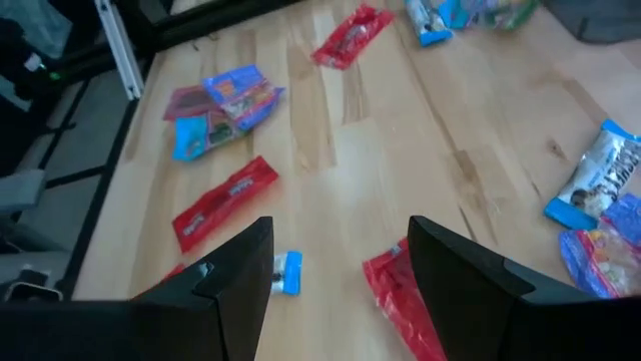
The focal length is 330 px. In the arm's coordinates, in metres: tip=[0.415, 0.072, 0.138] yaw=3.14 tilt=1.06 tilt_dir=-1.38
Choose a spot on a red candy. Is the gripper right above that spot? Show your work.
Red candy: pixel (221, 201)
Where the gripper would land: (402, 328)
Error right in the picture ≈ -0.149 m
Error up in the picture ≈ 0.120 m
Picture right, in the arm's axes = (cos(yaw), sin(yaw)) = (cos(3.14), sin(3.14)) = (-1.000, 0.002)
Picture up, in the arm's axes = (-sin(yaw), cos(yaw)) = (-0.002, -1.000)
Move = error right × picture right + error up × picture up = -0.149 × (-1.000, 0.002) + 0.120 × (-0.002, -1.000) = (0.149, -0.120) m
Goal = tip + move = (0.415, 0.072) + (0.149, -0.120) = (0.564, -0.048) m
Length of the move = √(0.149² + (-0.120)²) = 0.191 m
Lined up (within 0.02 m)? 0.191 ≥ 0.02, so no
